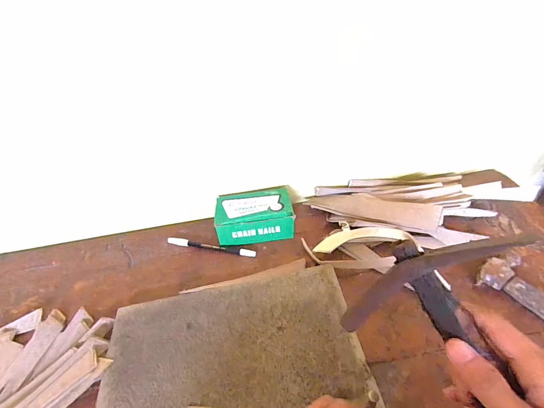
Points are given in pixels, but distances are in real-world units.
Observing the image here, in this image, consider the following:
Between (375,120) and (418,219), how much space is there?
34.7cm

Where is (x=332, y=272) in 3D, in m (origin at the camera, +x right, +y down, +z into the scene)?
(0.083, 0.094, 0.421)

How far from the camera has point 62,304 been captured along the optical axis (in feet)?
1.452

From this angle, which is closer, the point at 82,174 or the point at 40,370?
the point at 40,370

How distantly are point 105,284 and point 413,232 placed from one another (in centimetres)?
46.5

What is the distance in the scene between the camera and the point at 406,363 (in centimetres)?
34.4

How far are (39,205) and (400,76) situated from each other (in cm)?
123.8

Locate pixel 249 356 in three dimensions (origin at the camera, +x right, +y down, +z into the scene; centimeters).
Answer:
(-2.6, 17.5, 34.9)

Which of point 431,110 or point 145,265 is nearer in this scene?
point 145,265

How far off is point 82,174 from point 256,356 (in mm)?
1279

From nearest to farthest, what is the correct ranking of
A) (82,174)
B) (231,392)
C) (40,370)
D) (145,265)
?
(231,392), (40,370), (145,265), (82,174)

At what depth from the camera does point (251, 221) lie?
0.464 meters

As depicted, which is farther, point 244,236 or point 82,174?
point 82,174

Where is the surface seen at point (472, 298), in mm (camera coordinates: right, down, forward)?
(263, 124, 399)

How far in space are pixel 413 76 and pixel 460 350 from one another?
608 millimetres

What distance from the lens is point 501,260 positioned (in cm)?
40.4

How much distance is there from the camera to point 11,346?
391 mm

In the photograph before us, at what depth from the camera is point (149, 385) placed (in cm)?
33.4

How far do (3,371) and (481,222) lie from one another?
2.239 ft

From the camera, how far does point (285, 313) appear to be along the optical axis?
38.2cm

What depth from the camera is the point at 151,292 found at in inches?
17.49

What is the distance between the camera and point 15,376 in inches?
14.20

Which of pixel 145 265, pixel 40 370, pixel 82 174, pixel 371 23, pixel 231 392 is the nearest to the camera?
pixel 231 392
